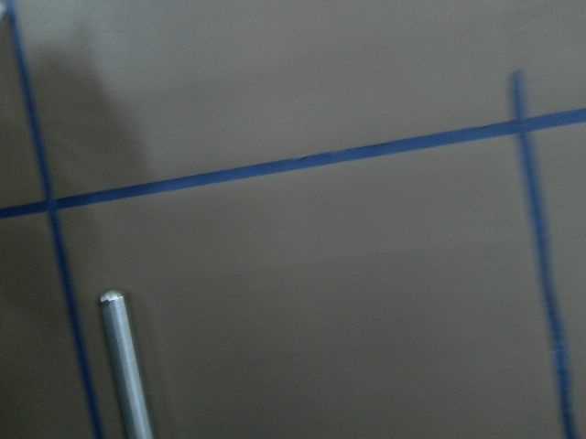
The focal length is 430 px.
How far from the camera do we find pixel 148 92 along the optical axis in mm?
358

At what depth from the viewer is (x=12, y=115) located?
385 mm

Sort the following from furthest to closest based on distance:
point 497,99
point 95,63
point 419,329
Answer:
point 95,63, point 419,329, point 497,99

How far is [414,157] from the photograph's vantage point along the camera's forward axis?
1.061 feet

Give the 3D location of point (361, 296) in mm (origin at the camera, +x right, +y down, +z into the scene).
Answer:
(54, 60, 338)

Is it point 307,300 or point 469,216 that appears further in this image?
point 307,300

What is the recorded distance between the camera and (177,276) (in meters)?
0.37

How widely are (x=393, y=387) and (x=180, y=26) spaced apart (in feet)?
1.11

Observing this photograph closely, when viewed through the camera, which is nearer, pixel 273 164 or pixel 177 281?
pixel 273 164

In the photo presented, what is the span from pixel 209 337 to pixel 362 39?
27.1 cm

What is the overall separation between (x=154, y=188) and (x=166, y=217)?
0.087 ft

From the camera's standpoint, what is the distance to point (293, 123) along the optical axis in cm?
33.8

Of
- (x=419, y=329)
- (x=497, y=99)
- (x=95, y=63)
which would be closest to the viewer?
(x=497, y=99)

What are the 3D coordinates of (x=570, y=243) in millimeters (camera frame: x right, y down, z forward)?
(201, 16, 308)

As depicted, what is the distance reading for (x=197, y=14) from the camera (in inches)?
13.62

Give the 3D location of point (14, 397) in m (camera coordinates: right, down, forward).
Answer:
(-0.268, 0.169, 0.406)

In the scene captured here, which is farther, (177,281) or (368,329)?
(177,281)

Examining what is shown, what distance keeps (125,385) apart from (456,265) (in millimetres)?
293

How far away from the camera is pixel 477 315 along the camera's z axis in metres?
0.32

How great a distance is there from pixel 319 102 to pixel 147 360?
26.6 cm

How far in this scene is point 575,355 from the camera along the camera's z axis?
1.025ft

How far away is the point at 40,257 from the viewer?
39.0 cm

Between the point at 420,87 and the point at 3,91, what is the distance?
0.37m
